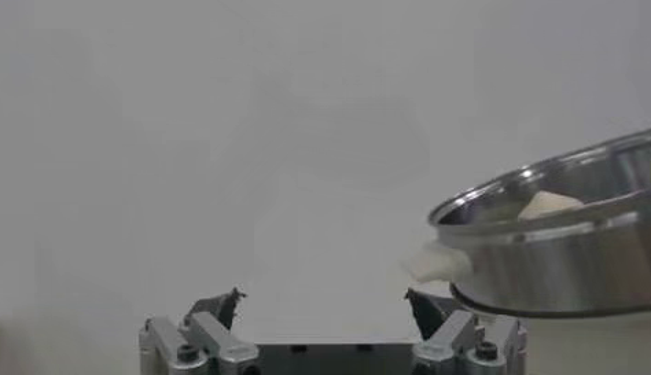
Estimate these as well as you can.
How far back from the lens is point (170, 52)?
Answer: 658 millimeters
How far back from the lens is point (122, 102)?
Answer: 656 millimeters
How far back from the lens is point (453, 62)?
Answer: 698 millimeters
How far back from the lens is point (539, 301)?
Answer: 326 millimeters
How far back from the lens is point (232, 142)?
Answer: 675 millimeters
